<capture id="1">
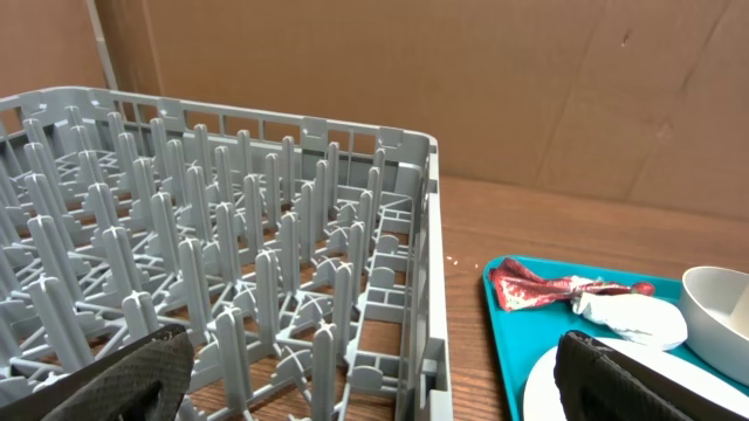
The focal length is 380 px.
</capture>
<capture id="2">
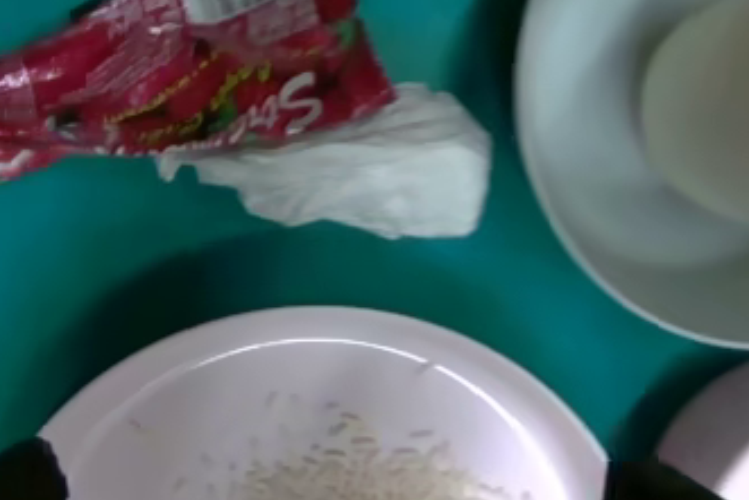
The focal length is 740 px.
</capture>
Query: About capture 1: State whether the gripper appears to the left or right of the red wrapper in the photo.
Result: left
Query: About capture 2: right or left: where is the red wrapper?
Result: left
